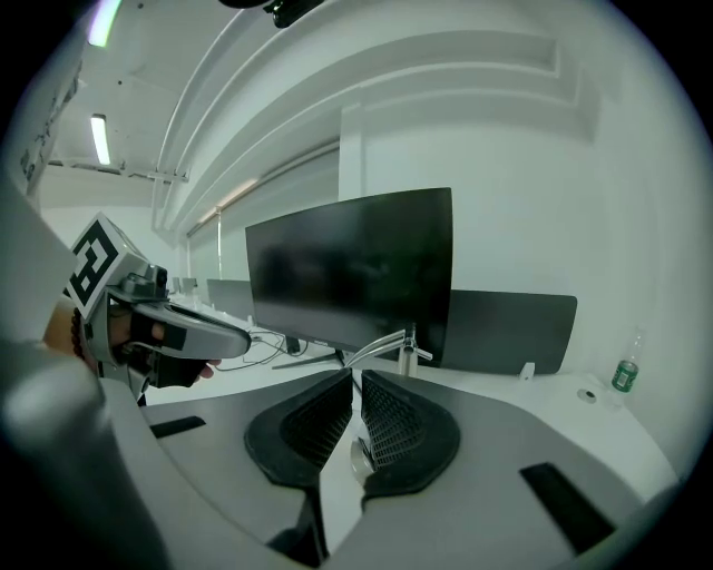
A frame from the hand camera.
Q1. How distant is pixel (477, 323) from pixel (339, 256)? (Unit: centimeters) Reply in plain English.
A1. Pixel (339, 256) and pixel (477, 323) sit about 38.7 centimeters from each other.

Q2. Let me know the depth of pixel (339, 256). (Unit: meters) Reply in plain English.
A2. The range from the camera to pixel (339, 256) is 0.368 meters.

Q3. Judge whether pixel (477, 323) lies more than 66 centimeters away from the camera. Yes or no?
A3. no

